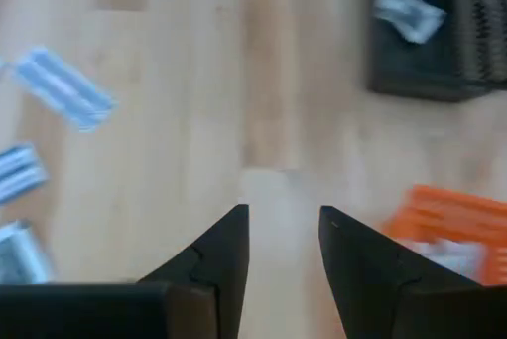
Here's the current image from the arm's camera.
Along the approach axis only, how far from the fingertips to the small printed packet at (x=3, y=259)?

84 mm

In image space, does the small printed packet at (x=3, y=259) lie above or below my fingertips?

Below

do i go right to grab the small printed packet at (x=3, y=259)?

Nope

